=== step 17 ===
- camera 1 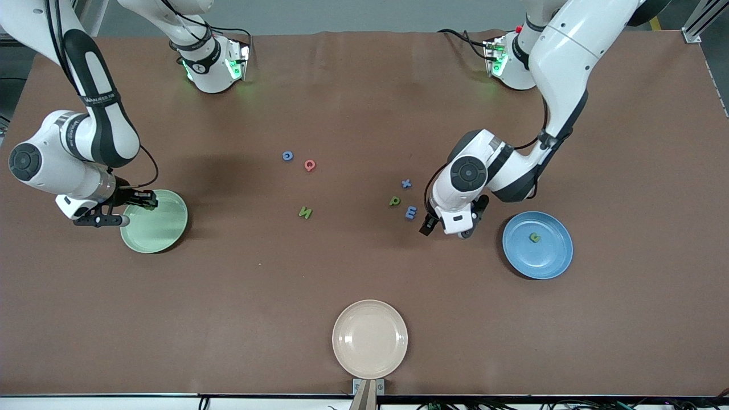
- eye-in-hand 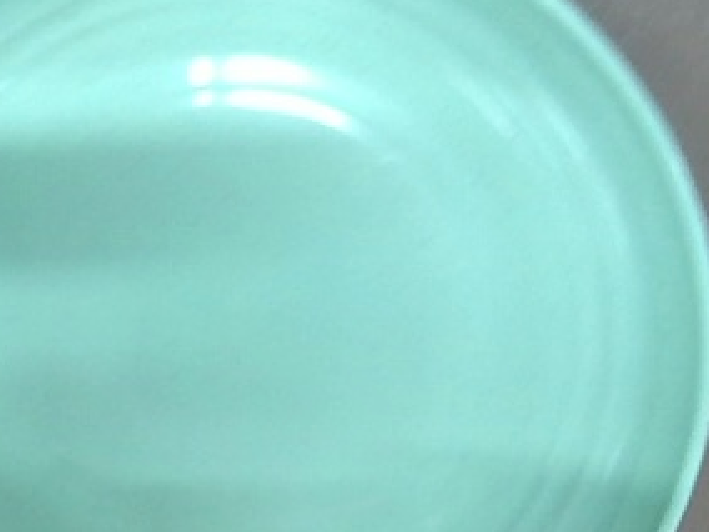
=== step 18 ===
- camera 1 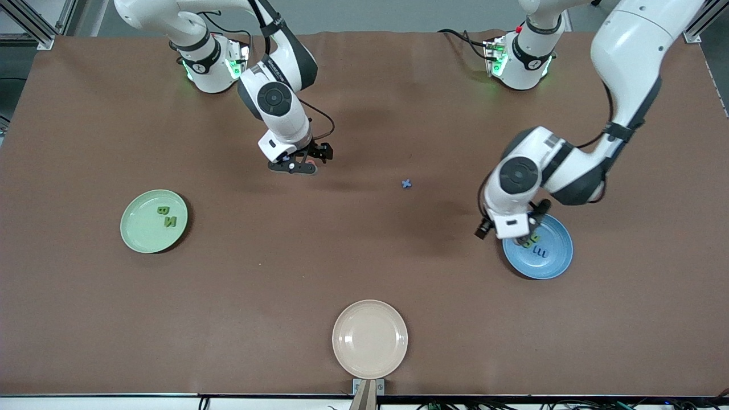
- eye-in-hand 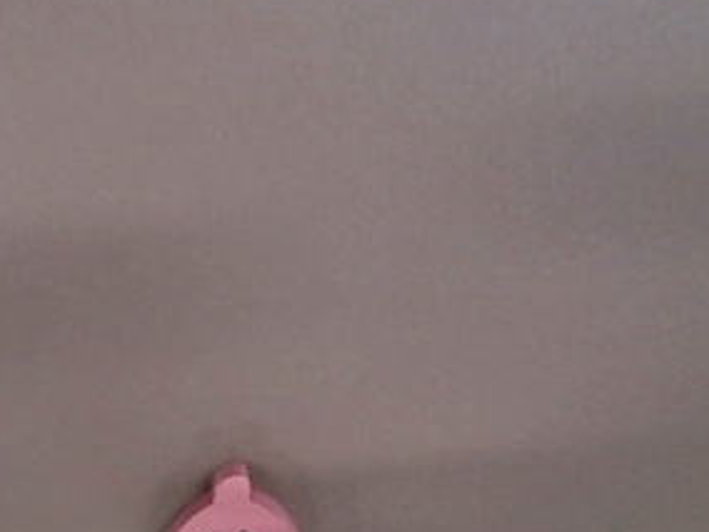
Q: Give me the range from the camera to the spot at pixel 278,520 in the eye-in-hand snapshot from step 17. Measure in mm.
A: 226mm.
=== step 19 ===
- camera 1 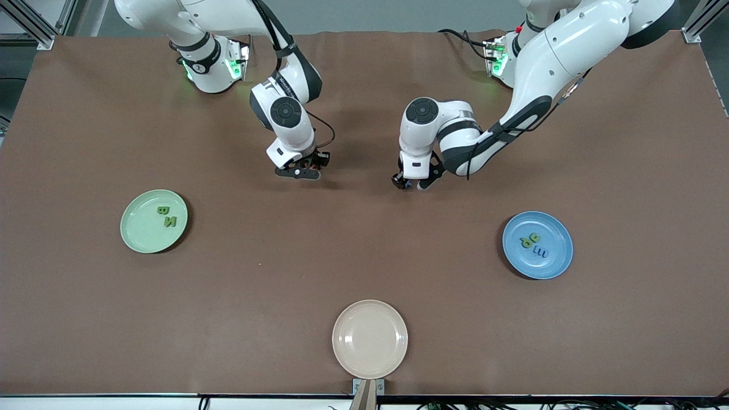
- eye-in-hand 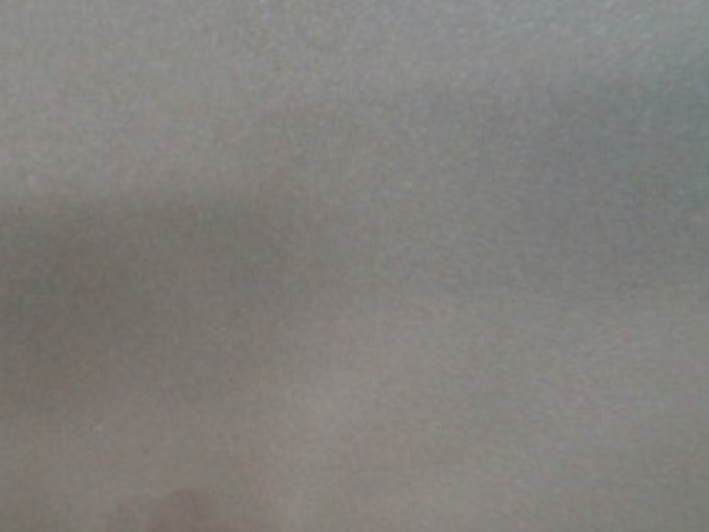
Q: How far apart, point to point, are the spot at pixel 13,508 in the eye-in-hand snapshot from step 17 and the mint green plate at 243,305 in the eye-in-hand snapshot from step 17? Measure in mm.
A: 74mm.
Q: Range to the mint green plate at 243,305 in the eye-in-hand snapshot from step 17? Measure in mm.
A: 217mm.
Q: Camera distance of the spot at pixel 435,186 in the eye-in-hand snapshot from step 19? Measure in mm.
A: 144mm.
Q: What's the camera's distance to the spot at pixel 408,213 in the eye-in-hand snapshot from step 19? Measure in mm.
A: 144mm.
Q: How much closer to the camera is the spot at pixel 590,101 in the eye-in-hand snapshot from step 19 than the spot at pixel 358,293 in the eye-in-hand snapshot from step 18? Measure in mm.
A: 74mm.
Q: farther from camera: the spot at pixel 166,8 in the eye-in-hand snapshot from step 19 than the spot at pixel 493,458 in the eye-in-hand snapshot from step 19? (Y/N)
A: N.
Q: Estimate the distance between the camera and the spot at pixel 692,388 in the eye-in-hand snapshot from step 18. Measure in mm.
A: 235mm.
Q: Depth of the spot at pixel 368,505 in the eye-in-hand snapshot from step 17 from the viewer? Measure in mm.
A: 227mm.
